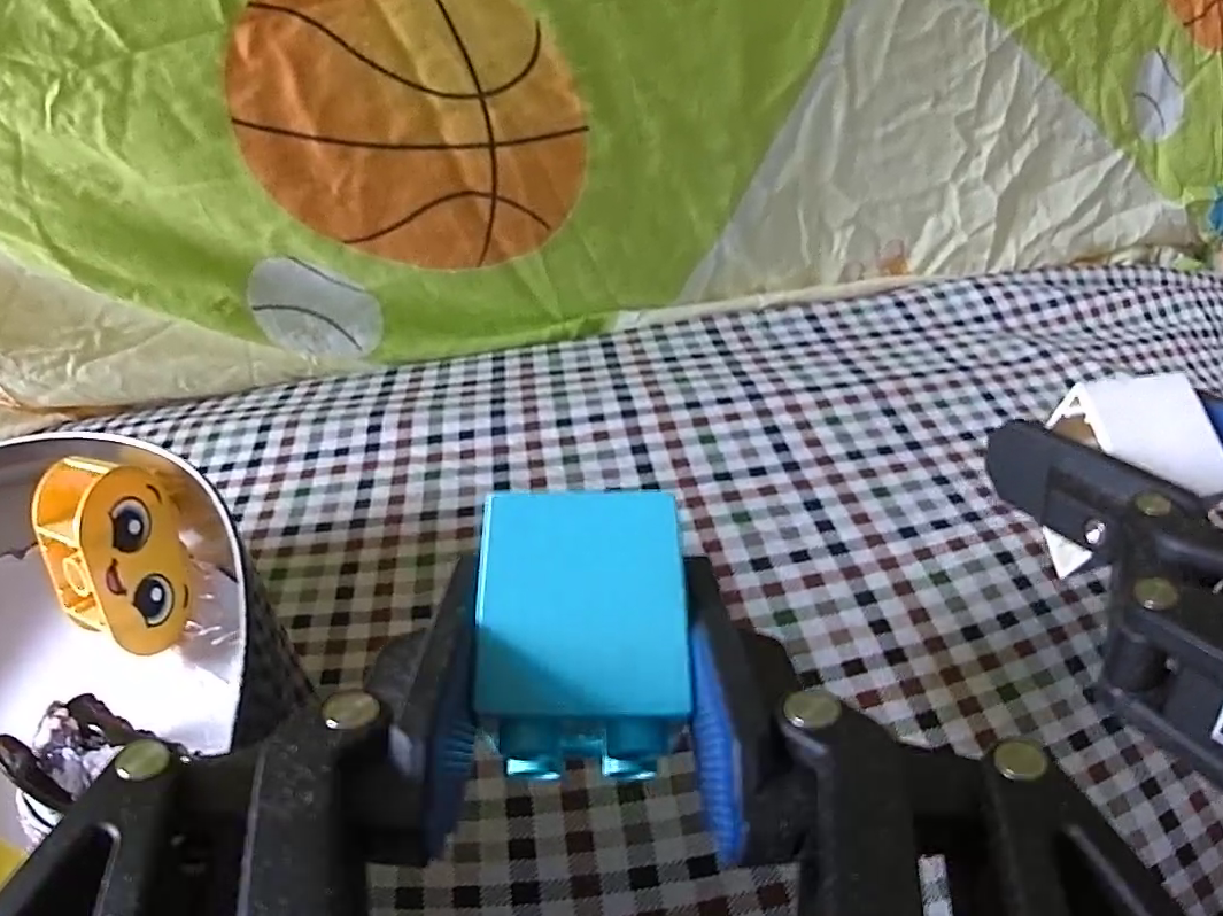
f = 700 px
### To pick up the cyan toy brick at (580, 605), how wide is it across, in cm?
approximately 3.0 centimetres

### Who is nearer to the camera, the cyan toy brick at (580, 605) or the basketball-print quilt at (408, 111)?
the cyan toy brick

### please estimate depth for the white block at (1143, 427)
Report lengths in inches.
approximately 4.3 inches

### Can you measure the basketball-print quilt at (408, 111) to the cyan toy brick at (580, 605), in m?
approximately 0.243 metres

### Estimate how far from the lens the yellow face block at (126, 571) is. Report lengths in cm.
approximately 17.5 centimetres

